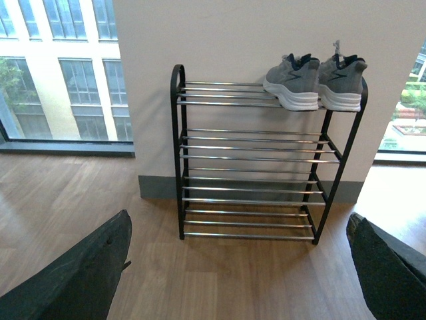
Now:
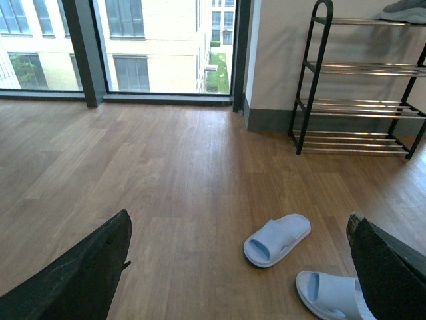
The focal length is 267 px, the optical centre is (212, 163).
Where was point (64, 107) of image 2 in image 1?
hidden
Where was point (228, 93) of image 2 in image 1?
hidden
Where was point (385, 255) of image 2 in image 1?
on the gripper
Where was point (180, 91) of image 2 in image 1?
hidden
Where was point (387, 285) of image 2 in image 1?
on the gripper
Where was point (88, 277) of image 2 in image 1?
on the gripper
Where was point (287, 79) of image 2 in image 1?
hidden
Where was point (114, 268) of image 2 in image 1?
on the gripper
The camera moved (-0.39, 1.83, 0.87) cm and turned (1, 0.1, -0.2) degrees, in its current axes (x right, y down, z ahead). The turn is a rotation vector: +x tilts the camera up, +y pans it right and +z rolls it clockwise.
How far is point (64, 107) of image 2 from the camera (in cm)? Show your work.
Same point in image 1: hidden, so can't triangulate
Estimated depth ≈ 160.6 cm
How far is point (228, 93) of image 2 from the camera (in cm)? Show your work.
Same point in image 1: hidden, so can't triangulate
Estimated depth ≈ 173.7 cm
